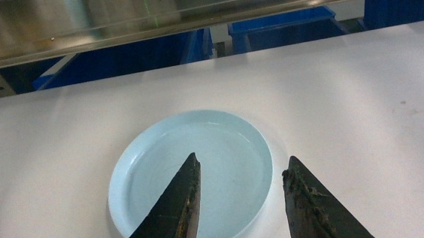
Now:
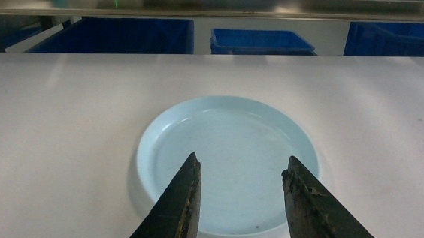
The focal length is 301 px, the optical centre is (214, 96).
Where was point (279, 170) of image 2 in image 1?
[240, 182]
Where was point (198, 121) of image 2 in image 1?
[171, 139]
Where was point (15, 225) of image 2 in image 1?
out of view
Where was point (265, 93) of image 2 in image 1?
[242, 97]
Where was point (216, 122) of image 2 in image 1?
[187, 138]
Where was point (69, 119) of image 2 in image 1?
[65, 152]
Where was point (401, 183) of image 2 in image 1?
[366, 181]
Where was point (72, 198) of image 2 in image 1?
[62, 228]
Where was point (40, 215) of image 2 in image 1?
out of view
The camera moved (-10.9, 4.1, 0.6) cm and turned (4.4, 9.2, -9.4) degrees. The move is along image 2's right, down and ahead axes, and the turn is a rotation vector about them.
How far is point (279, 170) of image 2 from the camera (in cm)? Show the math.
Match in image 1: (240, 182)
Lens distortion: small
Without the rotation = (240, 182) rotated by (-4.4, -9.2, 9.4) degrees = (175, 207)
Parallax in x = 175 - 279 = -104 px
Pixels from centre = 175 - 214 = -39 px
Depth = (focal length * move right - pixels from centre * move ahead) / parallax = (301 * (-10.9) - (-39) * 0.6) / (-104) = (-3280.9 - (-23.4)) / (-104) = -3257.5 / (-104) = 31.3 cm
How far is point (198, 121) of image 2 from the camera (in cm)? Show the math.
Match in image 1: (171, 139)
Lens distortion: small
Without the rotation = (171, 139) rotated by (-4.4, -9.2, 9.4) degrees = (110, 153)
Parallax in x = 110 - 198 = -88 px
Pixels from centre = 110 - 214 = -104 px
Depth = (focal length * move right - pixels from centre * move ahead) / parallax = (301 * (-10.9) - (-104) * 0.6) / (-88) = (-3280.9 - (-62.4)) / (-88) = -3218.5 / (-88) = 36.6 cm
